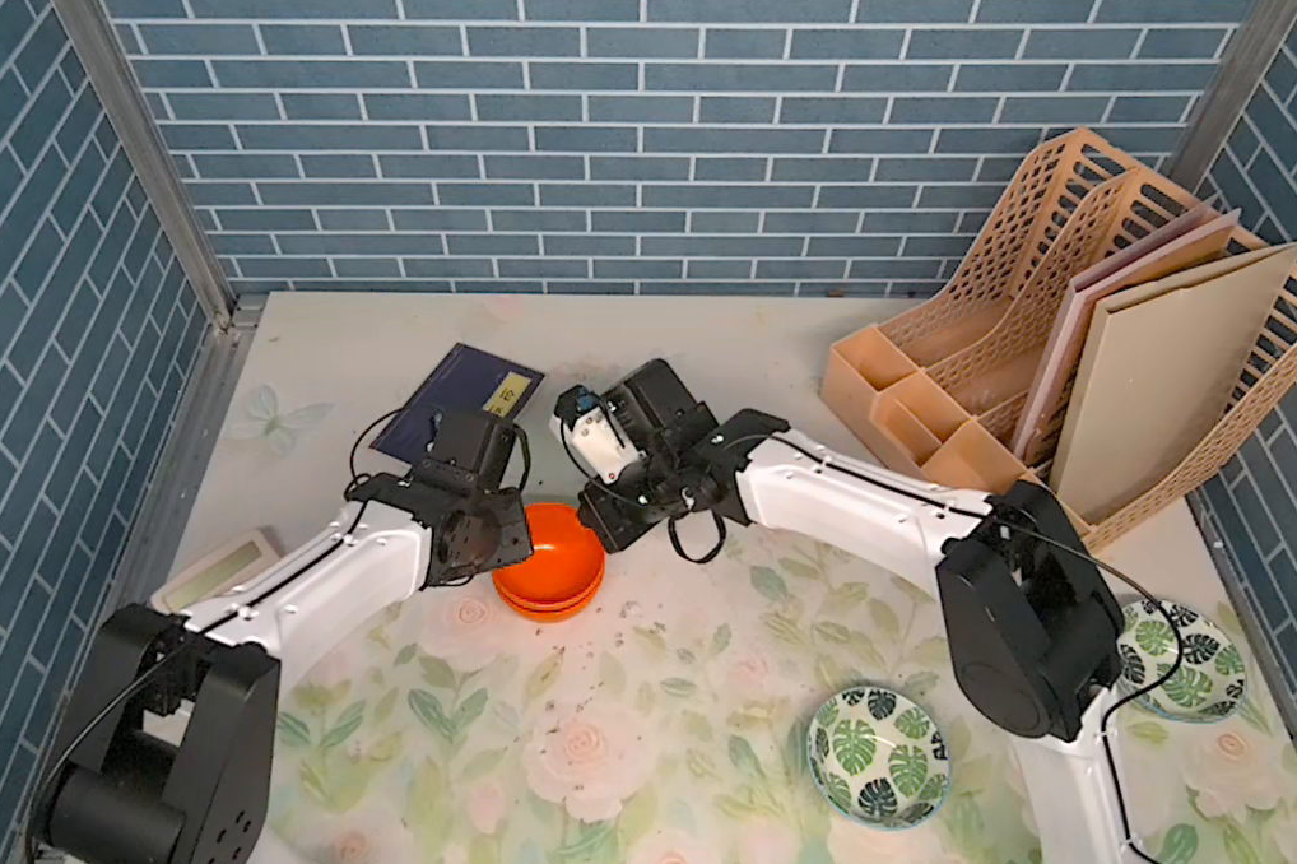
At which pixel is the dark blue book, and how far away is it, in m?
(465, 377), 1.144 m
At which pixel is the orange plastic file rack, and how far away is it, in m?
(945, 381), 1.102 m
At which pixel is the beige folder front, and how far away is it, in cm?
(1163, 360), 96.5 cm
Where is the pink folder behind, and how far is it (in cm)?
(1040, 426), 94.0 cm
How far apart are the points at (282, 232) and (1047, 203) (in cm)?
93.5
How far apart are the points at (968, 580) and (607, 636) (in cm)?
48.9
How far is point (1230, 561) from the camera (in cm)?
105.2
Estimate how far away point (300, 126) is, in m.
1.072
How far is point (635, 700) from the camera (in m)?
0.899
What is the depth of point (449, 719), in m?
0.886
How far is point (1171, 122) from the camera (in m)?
1.075
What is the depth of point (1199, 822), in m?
0.832
